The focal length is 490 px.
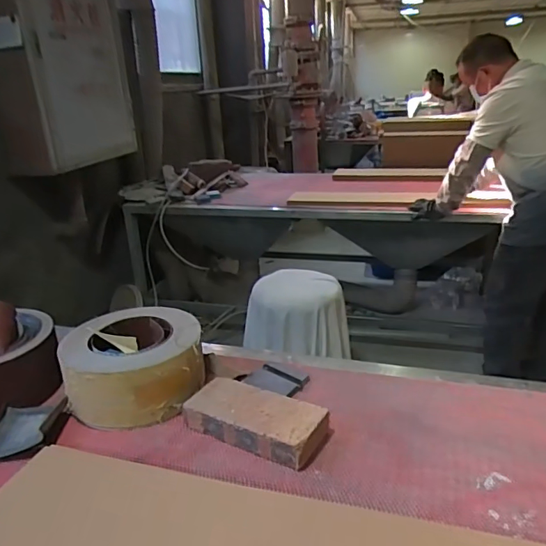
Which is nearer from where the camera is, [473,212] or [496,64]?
[496,64]

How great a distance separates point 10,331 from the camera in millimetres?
949

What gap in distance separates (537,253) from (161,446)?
5.340 ft

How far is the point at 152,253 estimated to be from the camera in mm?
2754

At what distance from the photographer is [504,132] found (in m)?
1.73

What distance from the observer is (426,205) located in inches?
82.80

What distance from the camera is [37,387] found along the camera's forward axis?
91.8 cm

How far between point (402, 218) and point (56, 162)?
152.5cm

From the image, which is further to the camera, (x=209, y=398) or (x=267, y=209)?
(x=267, y=209)

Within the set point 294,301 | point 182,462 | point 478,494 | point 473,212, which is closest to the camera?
point 478,494

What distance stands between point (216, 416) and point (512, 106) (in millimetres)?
1514

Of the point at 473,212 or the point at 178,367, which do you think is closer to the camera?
the point at 178,367

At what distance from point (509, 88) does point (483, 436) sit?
1.35 meters

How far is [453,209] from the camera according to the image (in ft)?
6.57

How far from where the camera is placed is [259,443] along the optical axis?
74.1 cm

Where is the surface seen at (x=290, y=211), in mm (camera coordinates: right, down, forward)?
(87, -301, 2379)

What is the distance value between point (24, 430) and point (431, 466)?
66.9 centimetres

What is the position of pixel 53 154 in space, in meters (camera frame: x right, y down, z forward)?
(-0.940, -0.510, 2.093)

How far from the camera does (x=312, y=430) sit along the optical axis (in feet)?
2.44

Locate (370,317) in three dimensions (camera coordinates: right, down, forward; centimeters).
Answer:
(58.3, 26.4, 290.6)

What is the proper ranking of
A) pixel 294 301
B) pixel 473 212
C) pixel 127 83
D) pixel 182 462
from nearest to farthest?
1. pixel 182 462
2. pixel 294 301
3. pixel 473 212
4. pixel 127 83

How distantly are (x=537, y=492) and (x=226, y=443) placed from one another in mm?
451

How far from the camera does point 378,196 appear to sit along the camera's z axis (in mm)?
2190
